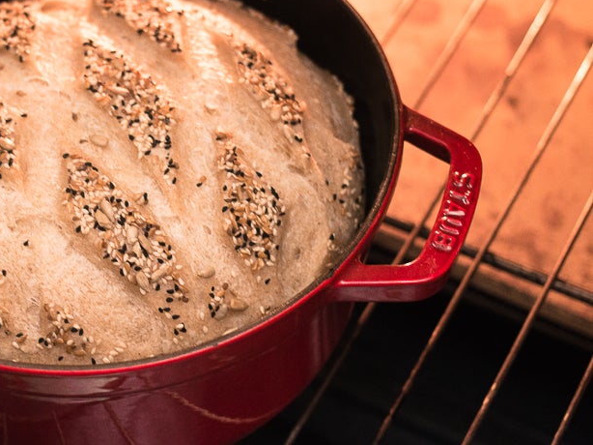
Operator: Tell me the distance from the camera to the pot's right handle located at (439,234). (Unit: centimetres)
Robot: About 49.0 cm from the camera.
